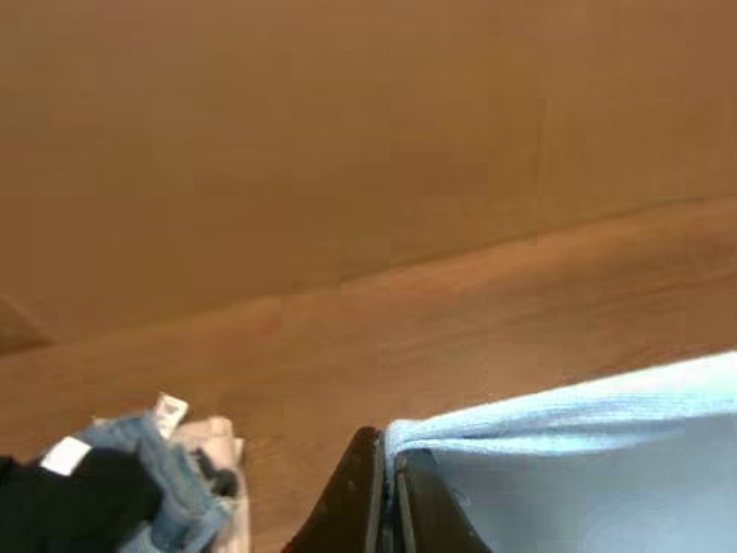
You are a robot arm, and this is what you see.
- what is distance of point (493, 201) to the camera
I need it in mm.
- approx. 786 mm
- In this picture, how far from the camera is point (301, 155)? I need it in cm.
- approx. 66.7 cm
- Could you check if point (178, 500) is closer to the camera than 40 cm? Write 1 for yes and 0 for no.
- 0
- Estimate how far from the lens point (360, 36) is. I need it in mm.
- approx. 566 mm
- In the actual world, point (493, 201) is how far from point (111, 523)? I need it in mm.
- approx. 643 mm
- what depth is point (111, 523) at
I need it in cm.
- approx. 48.2 cm
